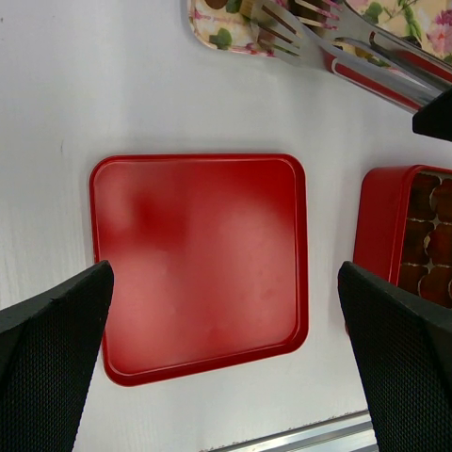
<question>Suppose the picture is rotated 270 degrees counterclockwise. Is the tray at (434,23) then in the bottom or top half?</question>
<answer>bottom</answer>
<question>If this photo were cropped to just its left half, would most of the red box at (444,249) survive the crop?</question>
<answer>no</answer>
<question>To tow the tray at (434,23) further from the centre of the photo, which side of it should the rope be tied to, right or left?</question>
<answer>right</answer>
